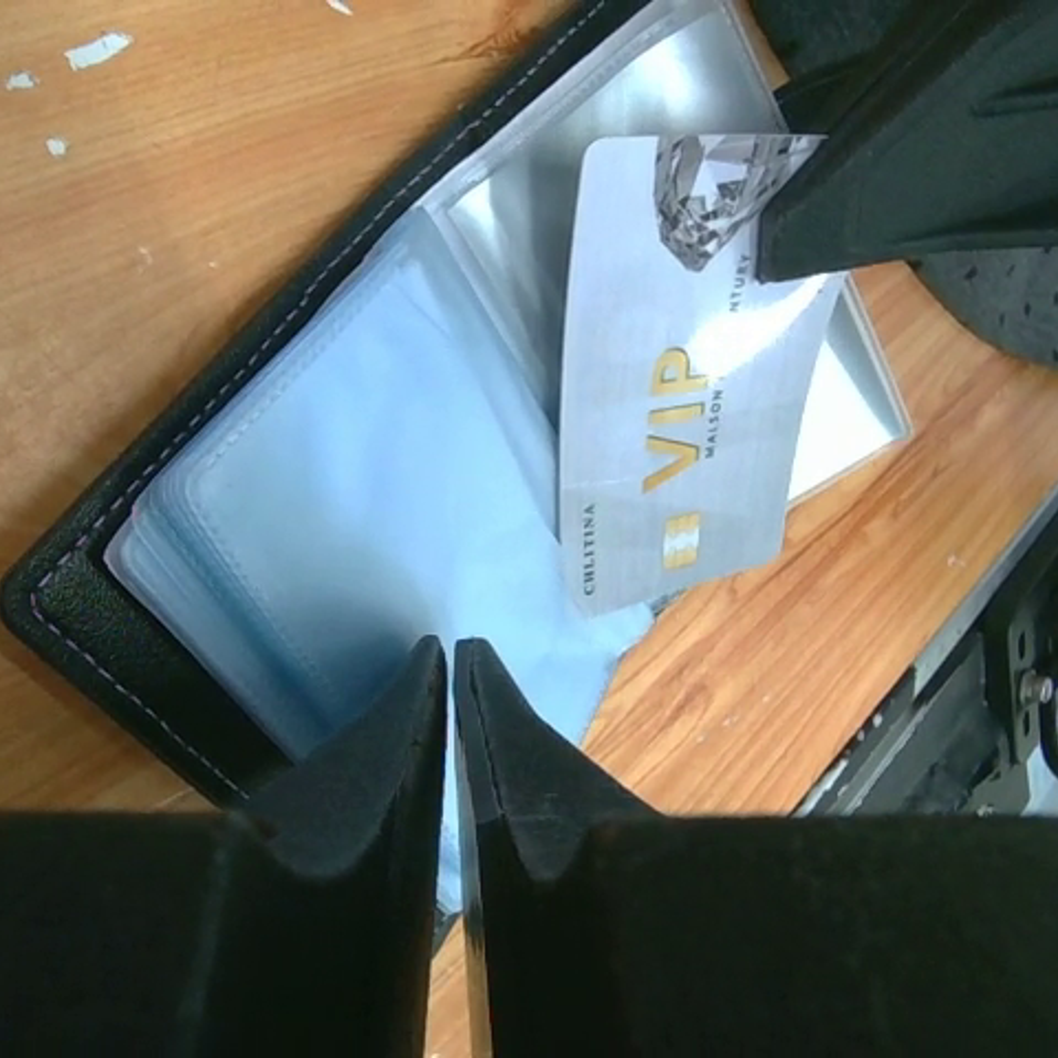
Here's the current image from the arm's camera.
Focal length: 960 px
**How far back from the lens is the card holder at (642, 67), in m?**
0.158m or so.

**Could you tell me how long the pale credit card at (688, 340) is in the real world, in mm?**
Maybe 82mm.

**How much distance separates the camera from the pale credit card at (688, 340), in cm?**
Depth: 16.5cm.

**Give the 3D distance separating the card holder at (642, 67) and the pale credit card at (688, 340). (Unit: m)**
I'd say 0.046m.

